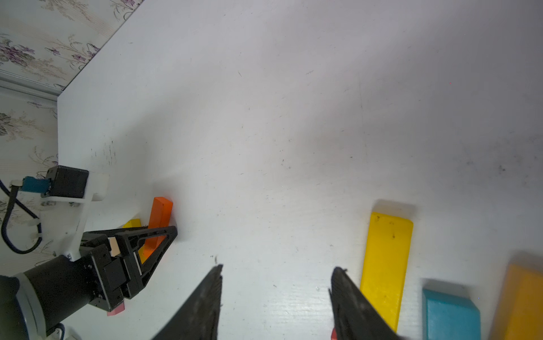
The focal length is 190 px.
How far is point column 339, row 199 located from the long yellow block at column 386, row 259? [cm] Answer: Somewhere around 5.7 centimeters.
how far is it point column 178, row 306 to point column 385, row 257
[cm] Answer: Roughly 26.9 centimeters.
Q: distance between point column 449, row 148 and point column 148, row 47? [cm] Answer: They're about 44.9 centimeters apart.
Given point column 370, row 29 and the long yellow block at column 386, row 259, return the one farther from the camera. Answer: Point column 370, row 29 is farther.
